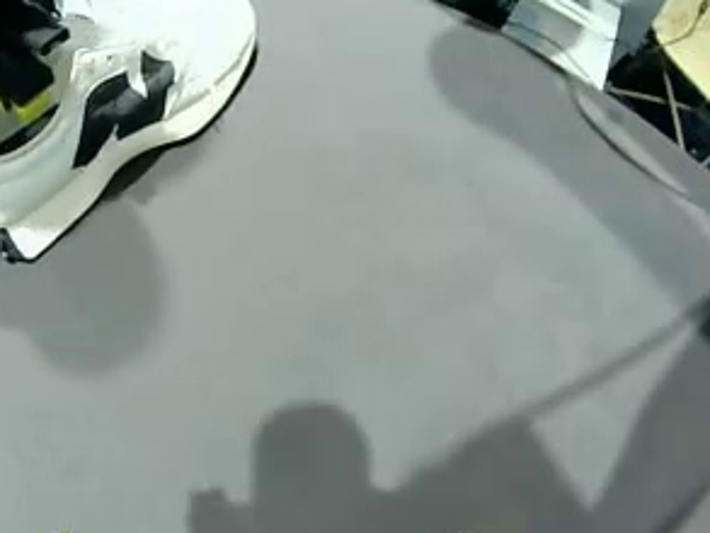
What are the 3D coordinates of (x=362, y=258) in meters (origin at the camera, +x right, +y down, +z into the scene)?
(0.005, -0.006, 0.358)

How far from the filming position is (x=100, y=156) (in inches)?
12.80

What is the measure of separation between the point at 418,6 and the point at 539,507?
1.573ft

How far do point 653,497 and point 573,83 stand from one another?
395mm

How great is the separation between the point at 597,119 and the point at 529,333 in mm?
257

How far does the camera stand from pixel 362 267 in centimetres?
35.5

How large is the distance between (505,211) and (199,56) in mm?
267

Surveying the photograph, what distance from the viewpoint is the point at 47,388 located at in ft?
0.944

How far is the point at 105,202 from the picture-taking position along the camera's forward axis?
352 millimetres

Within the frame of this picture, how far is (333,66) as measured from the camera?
1.434ft

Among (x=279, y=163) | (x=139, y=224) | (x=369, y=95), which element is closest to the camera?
(x=139, y=224)

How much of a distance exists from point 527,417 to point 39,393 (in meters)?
0.330

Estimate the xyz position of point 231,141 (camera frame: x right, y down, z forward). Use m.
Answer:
(-0.094, -0.100, 0.388)

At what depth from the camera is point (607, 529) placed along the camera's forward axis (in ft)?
0.981

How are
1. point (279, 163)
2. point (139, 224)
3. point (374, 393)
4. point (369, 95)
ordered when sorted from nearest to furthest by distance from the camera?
point (374, 393), point (139, 224), point (279, 163), point (369, 95)

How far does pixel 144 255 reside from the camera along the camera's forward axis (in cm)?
33.8

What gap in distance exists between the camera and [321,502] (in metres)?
0.284

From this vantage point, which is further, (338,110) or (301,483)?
(338,110)

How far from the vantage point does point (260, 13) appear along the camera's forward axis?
462 millimetres

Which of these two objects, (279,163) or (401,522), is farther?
(279,163)

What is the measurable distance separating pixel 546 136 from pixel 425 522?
1.118 ft

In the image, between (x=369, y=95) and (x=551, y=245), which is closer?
(x=551, y=245)

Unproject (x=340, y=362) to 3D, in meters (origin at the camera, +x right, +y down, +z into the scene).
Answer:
(-0.009, 0.061, 0.324)
